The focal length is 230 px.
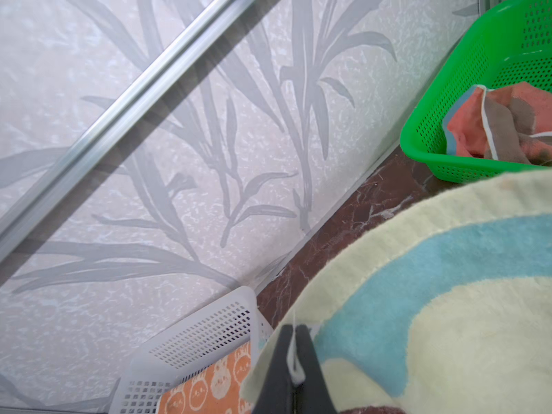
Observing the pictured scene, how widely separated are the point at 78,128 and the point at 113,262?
0.209 metres

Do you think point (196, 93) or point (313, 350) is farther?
point (196, 93)

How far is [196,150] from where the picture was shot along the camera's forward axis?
0.401m

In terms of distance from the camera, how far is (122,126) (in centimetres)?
33.0

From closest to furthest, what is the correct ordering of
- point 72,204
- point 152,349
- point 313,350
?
point 313,350
point 72,204
point 152,349

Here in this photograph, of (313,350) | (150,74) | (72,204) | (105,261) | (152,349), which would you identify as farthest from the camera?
(152,349)

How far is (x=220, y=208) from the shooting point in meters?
0.461

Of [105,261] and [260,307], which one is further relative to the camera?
[260,307]

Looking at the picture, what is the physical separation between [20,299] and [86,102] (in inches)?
12.11

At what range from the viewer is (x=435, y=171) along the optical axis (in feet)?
1.244

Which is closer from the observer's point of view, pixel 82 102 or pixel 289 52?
pixel 82 102

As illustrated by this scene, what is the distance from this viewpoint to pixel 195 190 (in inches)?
16.88

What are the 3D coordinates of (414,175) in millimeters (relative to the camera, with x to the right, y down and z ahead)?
(276, -59, 438)

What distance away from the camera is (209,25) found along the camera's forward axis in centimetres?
32.2

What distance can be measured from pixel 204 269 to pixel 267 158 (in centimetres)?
25.2

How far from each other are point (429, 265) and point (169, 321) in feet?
1.823

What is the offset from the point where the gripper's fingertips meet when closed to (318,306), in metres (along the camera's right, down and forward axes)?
(0.011, -0.010, 0.007)

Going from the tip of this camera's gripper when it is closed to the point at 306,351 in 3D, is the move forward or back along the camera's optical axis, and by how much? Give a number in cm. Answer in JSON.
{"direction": "back", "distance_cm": 1.8}

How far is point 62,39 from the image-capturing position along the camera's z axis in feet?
0.981

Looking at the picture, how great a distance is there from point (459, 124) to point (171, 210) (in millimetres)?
547

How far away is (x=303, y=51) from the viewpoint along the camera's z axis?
39.6 cm

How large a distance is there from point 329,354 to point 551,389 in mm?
101

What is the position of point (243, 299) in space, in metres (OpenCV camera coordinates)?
(-0.054, 0.151, 0.414)

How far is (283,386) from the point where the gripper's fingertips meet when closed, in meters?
0.031

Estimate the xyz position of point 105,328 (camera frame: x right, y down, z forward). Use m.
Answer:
(-0.320, 0.216, 0.474)

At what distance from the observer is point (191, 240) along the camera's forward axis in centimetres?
46.6

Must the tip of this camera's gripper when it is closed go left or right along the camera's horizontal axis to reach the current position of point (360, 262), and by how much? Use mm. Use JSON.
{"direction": "right", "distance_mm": 30}
